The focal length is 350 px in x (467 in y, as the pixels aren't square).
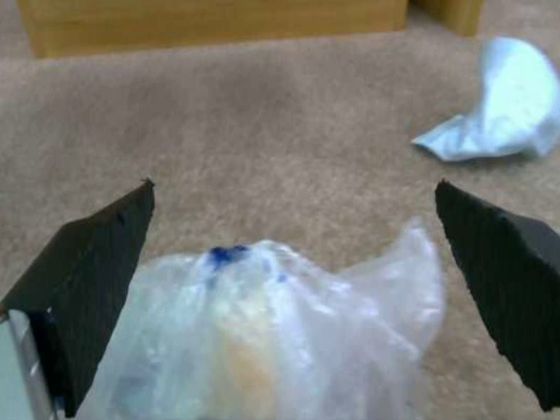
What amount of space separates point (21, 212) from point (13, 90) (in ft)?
0.801

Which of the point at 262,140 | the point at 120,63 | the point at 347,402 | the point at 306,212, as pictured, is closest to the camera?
the point at 347,402

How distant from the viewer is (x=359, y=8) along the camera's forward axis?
0.555 meters

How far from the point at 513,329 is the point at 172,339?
0.118 metres

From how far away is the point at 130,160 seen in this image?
329 mm

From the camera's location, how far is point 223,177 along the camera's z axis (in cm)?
31.0

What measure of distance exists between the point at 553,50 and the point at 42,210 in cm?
65.8

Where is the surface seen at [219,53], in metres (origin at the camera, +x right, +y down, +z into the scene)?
(-0.093, -0.180, 0.521)

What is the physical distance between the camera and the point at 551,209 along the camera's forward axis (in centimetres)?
27.7

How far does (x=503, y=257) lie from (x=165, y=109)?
373 millimetres

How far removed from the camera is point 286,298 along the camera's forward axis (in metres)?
0.138

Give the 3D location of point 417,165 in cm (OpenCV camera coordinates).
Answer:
(12.6, -3.1, 31.9)

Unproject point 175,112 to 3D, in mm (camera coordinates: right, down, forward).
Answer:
(-121, -85, 395)

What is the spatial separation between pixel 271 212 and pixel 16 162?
26.1cm

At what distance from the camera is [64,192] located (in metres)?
0.298

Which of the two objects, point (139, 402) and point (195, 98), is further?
point (195, 98)

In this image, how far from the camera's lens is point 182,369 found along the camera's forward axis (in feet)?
0.461

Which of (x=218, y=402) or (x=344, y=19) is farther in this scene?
(x=344, y=19)

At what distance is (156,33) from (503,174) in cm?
48.4

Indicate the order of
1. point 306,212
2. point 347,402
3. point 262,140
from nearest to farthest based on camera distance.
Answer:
point 347,402 < point 306,212 < point 262,140

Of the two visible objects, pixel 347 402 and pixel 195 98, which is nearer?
pixel 347 402

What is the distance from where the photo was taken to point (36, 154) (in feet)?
1.108

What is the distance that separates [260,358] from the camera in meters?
0.135
